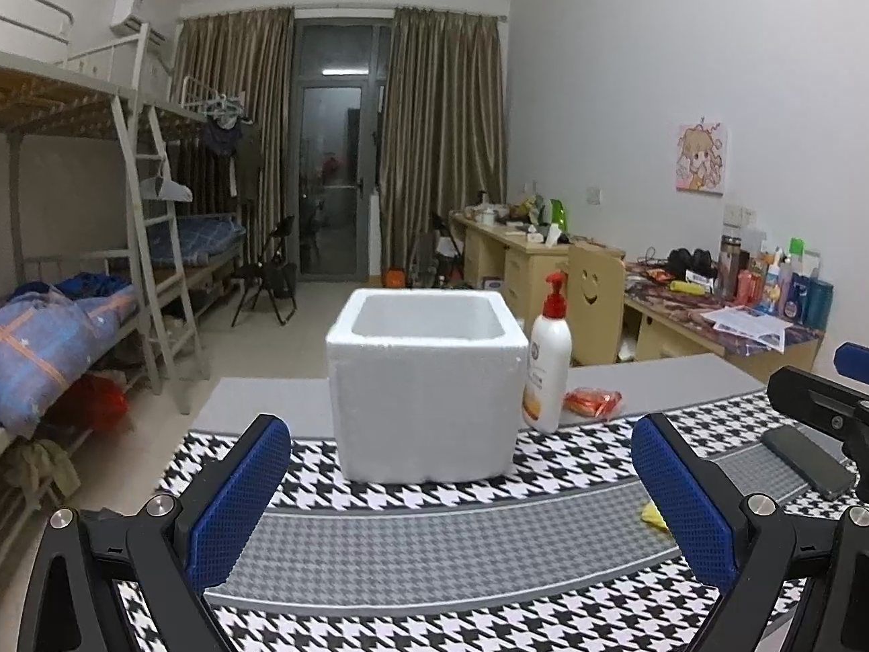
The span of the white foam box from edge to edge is 170 millimeters.
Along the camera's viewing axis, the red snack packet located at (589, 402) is 523 millimeters out.
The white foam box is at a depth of 346 millimeters.
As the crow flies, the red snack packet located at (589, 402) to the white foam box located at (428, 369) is 279 millimeters.
